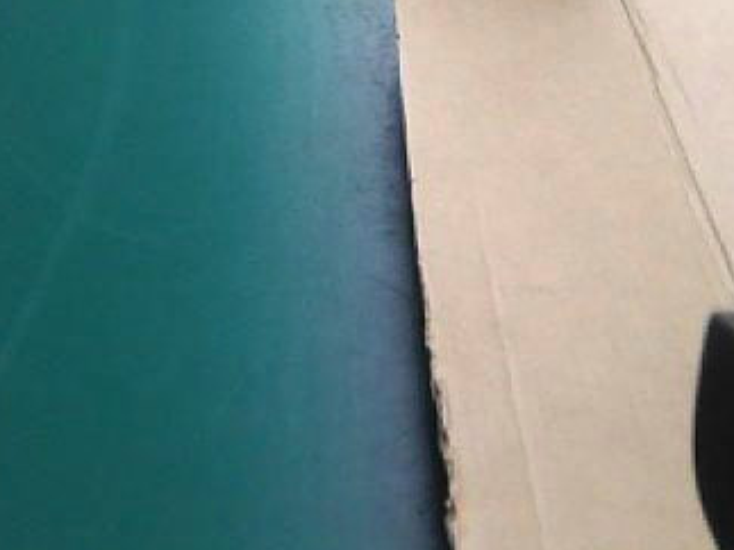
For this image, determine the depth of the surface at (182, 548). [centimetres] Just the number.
30.1

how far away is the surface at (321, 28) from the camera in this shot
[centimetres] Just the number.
44.7

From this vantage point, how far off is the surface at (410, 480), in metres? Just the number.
0.311

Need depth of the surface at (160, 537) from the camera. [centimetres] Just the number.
30.4

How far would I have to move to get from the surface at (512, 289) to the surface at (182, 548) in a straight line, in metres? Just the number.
0.124

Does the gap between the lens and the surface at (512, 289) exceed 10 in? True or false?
True

